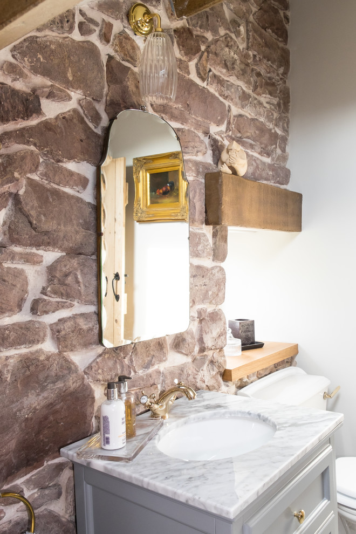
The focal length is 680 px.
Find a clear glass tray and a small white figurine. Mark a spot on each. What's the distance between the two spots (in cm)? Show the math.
Clear glass tray: at (125, 451), depth ≈ 190.7 cm
Small white figurine: at (233, 159), depth ≈ 261.5 cm
Difference in the image plane ≈ 99.5 cm
Depth difference = 261.5 - 190.7 = 70.8 cm
Distance = sqrt(difference in the image plane^2 + depth difference^2) = sqrt(99.5^2 + 70.8^2) = 122.1 cm
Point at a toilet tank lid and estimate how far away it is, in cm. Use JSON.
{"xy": [287, 386], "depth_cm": 296.8}
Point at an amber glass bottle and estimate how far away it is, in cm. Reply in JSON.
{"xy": [128, 405], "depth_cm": 201.1}
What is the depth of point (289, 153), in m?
3.288
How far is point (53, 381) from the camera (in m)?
1.953
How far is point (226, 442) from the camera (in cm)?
216.3
